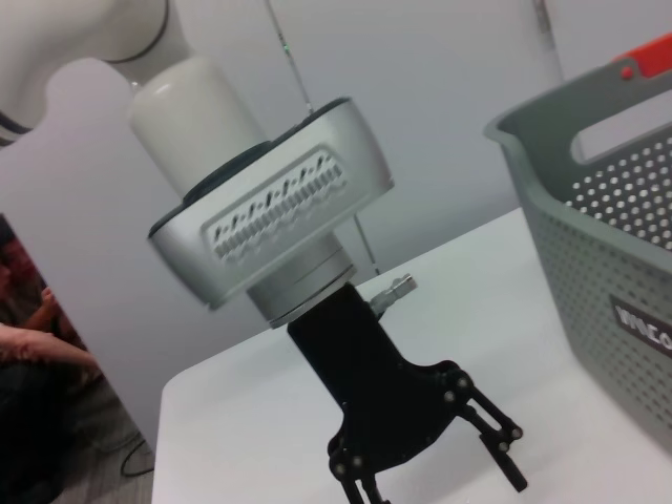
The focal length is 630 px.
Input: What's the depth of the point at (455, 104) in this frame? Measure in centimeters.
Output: Roughly 79.5 cm
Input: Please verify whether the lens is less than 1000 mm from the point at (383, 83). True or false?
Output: True
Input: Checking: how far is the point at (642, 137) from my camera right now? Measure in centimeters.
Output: Roughly 48.3 cm
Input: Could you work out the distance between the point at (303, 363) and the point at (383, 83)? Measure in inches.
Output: Roughly 14.0 in
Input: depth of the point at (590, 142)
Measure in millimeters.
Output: Roughly 806 mm
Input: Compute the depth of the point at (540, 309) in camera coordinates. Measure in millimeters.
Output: Roughly 569 mm
